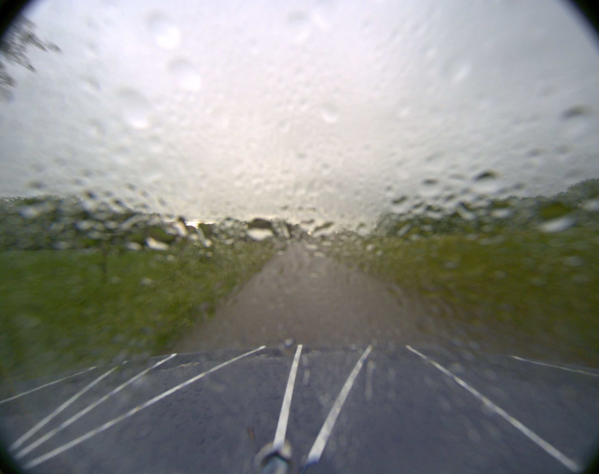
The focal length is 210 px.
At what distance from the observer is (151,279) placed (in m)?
6.12

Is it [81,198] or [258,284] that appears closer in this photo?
[258,284]

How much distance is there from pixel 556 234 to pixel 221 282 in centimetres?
940

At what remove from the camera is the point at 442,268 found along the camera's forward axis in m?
6.42

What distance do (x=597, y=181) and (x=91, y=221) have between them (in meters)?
139

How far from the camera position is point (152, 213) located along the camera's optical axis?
157 feet

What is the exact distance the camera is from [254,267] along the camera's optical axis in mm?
11518

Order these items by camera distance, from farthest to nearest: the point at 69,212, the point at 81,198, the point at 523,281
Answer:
1. the point at 81,198
2. the point at 69,212
3. the point at 523,281

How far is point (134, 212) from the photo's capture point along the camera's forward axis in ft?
154

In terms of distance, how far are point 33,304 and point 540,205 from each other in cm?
11491

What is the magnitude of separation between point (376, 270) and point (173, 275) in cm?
806

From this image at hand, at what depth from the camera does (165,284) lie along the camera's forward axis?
6.25 m

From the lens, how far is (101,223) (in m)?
43.1

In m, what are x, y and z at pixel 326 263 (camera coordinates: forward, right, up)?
(14.40, 1.74, -1.62)

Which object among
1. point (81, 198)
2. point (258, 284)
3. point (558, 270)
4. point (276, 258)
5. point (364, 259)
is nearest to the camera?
point (558, 270)

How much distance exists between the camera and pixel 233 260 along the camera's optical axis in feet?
39.9

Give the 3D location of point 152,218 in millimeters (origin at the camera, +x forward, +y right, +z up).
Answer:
(47481, -33343, 4608)

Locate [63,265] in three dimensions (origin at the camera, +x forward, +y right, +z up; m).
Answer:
(12.78, -14.43, -1.60)

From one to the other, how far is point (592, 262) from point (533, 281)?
85 centimetres

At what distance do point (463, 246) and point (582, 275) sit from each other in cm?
335

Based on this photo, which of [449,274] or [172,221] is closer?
[449,274]

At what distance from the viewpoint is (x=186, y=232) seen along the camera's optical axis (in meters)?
66.3

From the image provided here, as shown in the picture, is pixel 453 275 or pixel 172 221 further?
pixel 172 221
